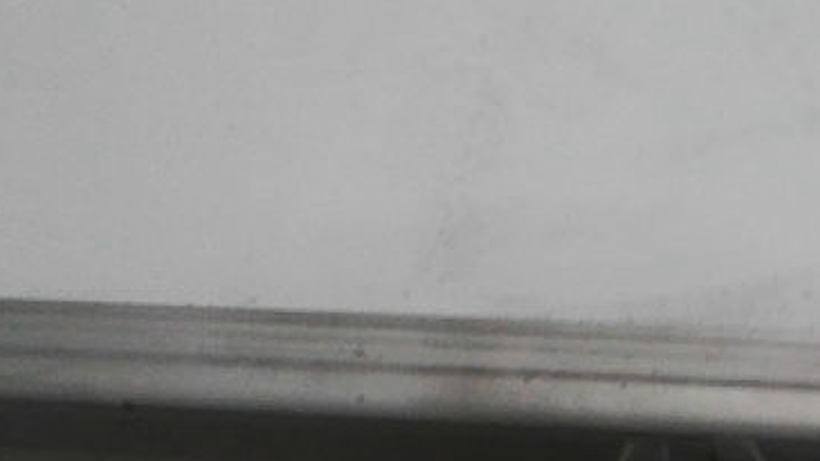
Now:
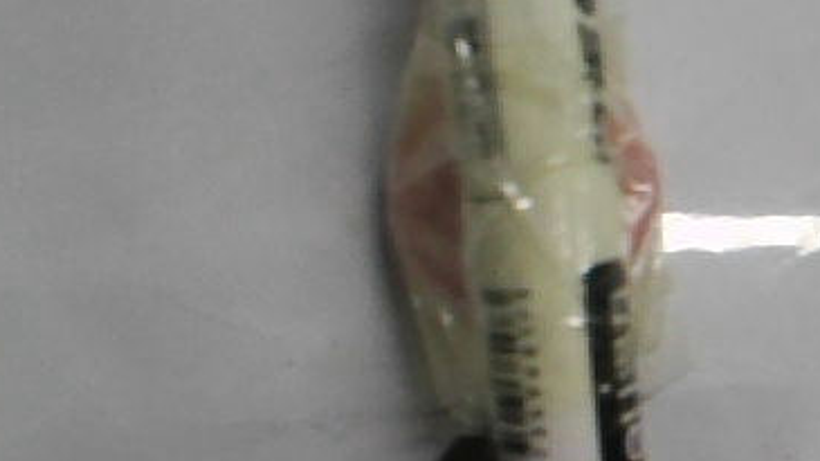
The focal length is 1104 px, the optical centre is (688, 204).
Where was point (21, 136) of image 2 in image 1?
out of view
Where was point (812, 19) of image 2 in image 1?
out of view
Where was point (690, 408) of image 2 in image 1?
out of view
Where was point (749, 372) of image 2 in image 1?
out of view
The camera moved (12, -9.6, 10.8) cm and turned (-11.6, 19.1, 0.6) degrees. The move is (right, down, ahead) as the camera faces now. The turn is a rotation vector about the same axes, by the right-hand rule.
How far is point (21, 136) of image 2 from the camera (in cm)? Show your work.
Same point in image 1: out of view, so can't triangulate
Depth by eye ~ 11.5 cm
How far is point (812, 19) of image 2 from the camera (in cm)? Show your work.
Same point in image 1: out of view, so can't triangulate
Depth by eye ~ 13.5 cm
